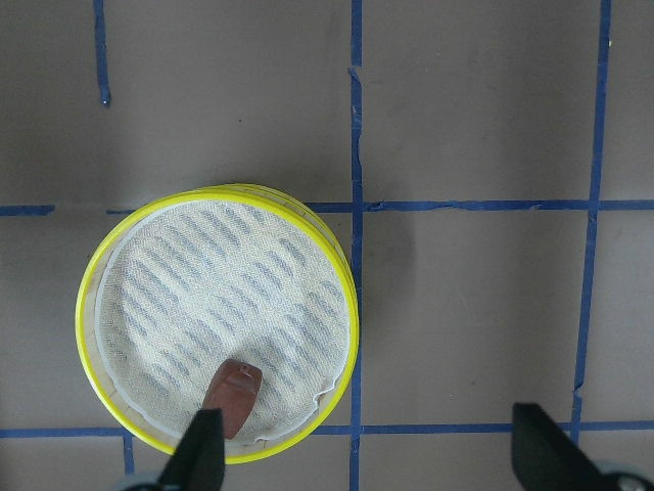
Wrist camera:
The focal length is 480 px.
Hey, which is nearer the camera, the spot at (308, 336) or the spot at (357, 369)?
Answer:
the spot at (308, 336)
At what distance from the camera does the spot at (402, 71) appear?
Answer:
45.3 cm
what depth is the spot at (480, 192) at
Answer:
47.1 cm
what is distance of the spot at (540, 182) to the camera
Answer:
46.9 cm
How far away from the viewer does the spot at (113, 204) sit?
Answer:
47.2 cm
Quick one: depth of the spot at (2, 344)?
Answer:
49.5 cm
